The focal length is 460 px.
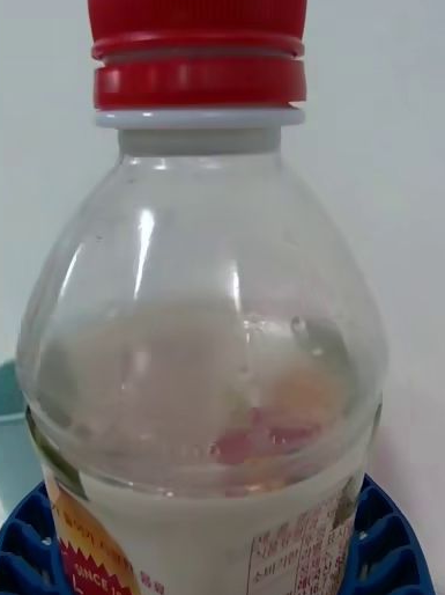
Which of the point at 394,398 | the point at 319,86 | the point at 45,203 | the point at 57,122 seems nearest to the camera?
the point at 319,86

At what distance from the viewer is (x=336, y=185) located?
30.6 centimetres

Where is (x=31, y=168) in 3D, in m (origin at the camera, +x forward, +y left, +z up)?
(0.473, 0.200, 0.135)

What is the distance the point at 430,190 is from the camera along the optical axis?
0.911 feet

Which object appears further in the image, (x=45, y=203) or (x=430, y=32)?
(x=45, y=203)

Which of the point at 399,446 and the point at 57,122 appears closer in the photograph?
the point at 399,446

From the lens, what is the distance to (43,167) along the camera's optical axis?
46.2 cm

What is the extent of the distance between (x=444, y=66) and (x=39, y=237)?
16.35 inches

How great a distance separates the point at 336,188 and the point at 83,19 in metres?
0.253

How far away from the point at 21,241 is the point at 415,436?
1.506 feet

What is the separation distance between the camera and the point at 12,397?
429mm

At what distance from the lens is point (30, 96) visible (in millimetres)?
439

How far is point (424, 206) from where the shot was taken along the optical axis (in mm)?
282

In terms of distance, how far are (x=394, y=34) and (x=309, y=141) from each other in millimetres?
74

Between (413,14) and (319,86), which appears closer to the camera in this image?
(413,14)

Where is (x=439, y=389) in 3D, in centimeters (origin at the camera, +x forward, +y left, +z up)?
(31.2, -14.8, -6.3)

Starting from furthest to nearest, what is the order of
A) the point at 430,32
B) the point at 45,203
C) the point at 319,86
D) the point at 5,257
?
the point at 5,257 → the point at 45,203 → the point at 319,86 → the point at 430,32

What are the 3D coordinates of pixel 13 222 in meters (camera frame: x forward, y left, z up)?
(0.527, 0.246, 0.088)

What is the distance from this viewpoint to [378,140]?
0.284 meters

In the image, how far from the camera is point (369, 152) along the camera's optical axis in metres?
0.289

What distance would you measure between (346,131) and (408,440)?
22.3 cm

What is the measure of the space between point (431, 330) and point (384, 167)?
4.33 inches

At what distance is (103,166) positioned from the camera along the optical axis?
0.415 meters
